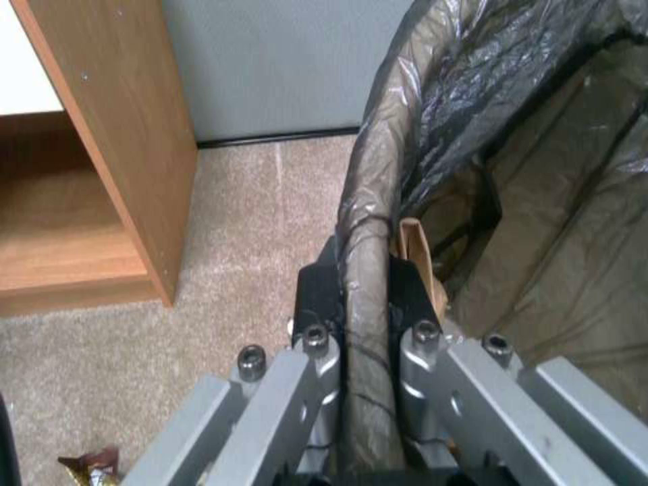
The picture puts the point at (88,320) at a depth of fifty-six centimetres.
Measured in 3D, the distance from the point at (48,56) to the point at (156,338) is thirty-four centimetres.
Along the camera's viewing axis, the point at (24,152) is sixty-six centimetres out.
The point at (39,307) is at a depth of fifty-six centimetres.
